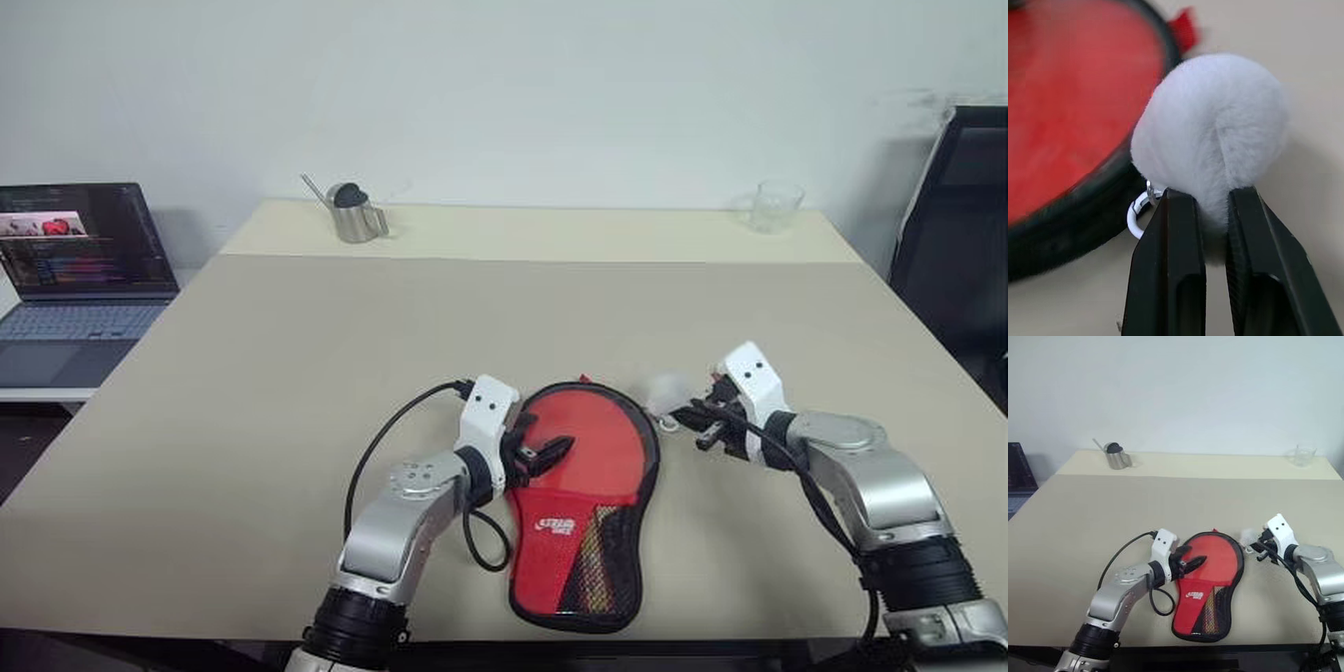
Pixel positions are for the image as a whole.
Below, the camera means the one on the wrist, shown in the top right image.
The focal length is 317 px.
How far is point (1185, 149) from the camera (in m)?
0.079
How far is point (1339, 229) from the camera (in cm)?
13.3
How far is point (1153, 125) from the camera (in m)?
0.083
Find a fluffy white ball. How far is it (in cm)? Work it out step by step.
Location: (1210, 136)
Opposite edges: (1172, 188), (1257, 63)
Size in pixels = √((1257 - 1172)² + (188 - 63)²) = 151 px
Actual size ≈ 4.0 cm
Distance = focal length · actual size / size in pixels = 317 · 4.0 / 151 = 8.4 cm
